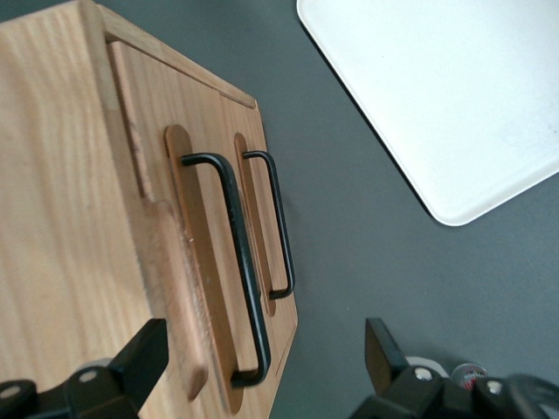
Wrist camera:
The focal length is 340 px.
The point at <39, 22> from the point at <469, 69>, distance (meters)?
0.45 meters
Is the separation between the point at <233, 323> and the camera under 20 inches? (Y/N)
Y
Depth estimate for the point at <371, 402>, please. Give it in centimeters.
8 centimeters
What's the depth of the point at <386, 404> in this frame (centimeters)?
8 centimeters
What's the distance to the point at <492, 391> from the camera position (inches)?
3 inches
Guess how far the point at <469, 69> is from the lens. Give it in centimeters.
42 centimeters
